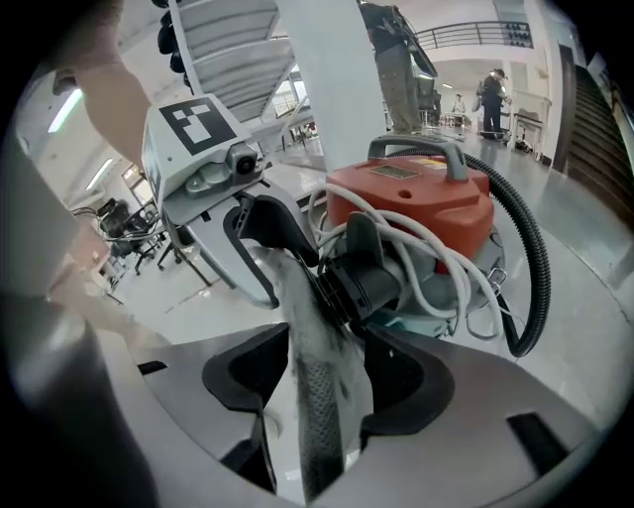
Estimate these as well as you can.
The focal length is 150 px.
Is the point at (x=432, y=159) set back farther from the camera than the point at (x=232, y=157)? Answer yes or no. Yes.
I'd like the distance from the camera to the point at (x=289, y=119). 21.8 inches.
distance from camera to the point at (x=188, y=212)? 3.7 inches.
Can you measure the point at (x=232, y=157) to the point at (x=376, y=275)? 6.2 inches.
Would you say the point at (x=337, y=300) sits under 9.4 inches away from the camera? Answer yes or no. Yes.
What's the distance to the point at (x=363, y=308) from the camera position? 4.4 inches.
